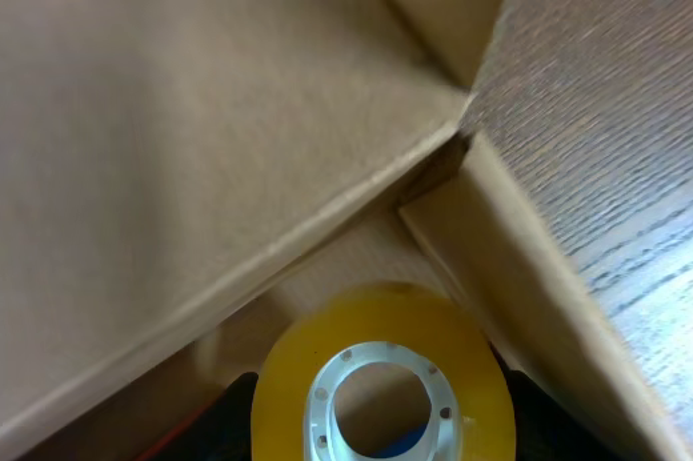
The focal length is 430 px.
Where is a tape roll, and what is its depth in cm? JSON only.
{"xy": [388, 324], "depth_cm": 8.1}
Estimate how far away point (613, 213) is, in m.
0.157
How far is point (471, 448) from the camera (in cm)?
7.7
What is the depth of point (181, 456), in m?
0.060
